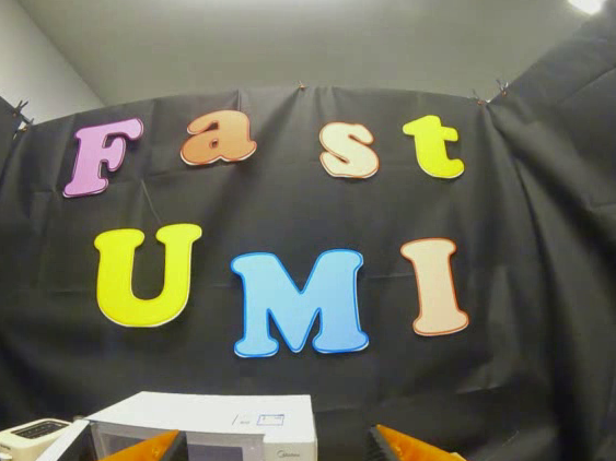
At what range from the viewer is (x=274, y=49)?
2.020 m

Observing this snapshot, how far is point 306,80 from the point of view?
2.307 m

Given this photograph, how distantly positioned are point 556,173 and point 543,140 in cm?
12.9

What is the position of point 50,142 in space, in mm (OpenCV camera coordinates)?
(-913, -417, 1001)

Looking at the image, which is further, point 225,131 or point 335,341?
point 225,131

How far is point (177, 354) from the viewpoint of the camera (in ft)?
2.609

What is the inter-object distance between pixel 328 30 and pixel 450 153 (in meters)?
1.390

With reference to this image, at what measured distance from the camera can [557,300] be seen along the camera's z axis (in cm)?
75.5

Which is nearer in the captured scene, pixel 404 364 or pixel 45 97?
pixel 404 364

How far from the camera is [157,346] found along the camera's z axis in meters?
0.797

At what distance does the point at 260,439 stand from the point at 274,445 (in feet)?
0.092

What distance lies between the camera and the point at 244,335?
82.9 centimetres

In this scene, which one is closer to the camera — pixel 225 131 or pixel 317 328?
pixel 317 328

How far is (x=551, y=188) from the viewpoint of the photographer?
82.9 cm

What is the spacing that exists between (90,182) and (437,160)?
109.5 cm

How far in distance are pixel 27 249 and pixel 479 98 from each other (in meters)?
1.682

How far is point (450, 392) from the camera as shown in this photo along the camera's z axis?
2.579 ft

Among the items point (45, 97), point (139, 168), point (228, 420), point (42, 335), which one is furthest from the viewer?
point (45, 97)

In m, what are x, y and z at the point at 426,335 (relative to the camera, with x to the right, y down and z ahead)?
(0.319, 0.304, 0.851)

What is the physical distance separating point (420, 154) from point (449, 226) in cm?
27.8

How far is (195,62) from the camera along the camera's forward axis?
6.835ft

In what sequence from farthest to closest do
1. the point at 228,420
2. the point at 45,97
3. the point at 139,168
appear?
the point at 45,97 → the point at 139,168 → the point at 228,420

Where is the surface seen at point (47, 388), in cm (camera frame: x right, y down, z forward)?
(-72.8, 46.8, 68.2)
